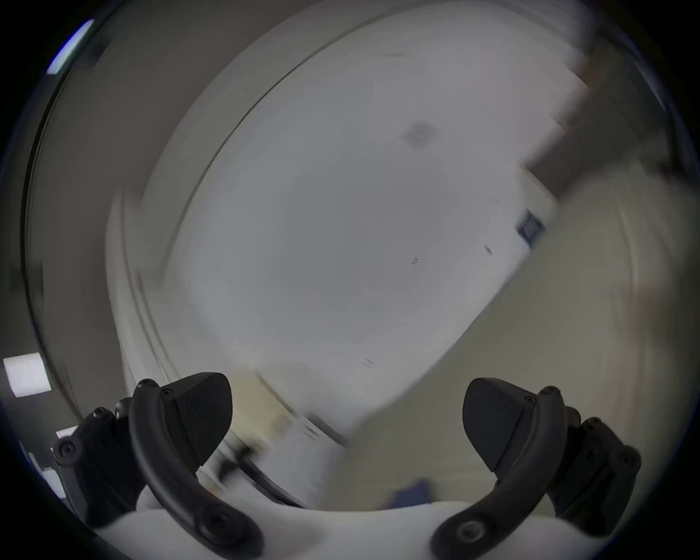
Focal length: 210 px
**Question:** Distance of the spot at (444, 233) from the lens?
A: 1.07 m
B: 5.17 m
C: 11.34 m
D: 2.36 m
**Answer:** A

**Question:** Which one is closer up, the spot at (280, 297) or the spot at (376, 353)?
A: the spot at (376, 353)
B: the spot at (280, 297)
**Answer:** A

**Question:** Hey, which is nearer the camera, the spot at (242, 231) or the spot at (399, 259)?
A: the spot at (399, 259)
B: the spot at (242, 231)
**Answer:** A

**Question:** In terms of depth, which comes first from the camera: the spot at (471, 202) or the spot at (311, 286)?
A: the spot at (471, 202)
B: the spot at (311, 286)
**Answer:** A

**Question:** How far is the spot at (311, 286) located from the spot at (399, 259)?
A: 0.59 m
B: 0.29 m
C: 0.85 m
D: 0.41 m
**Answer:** A

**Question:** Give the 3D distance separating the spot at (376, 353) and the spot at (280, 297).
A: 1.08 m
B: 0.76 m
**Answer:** B

